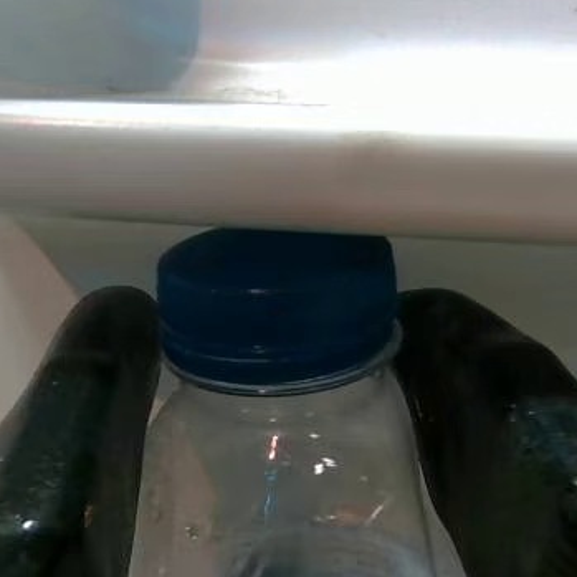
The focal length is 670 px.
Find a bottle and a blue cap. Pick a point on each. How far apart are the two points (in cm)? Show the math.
Bottle: at (281, 569), depth: about 8.4 cm
Blue cap: at (260, 306), depth: about 7.3 cm
Offset in the image plane: about 3.4 cm
Depth offset = 8.4 - 7.3 = 1.1 cm
Distance = sqrt(offset in the image plane^2 + depth offset^2) = sqrt(3.4^2 + 1.1^2) = 3.6 cm
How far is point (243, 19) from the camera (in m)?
0.103
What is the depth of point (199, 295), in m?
0.075
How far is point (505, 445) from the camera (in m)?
0.064
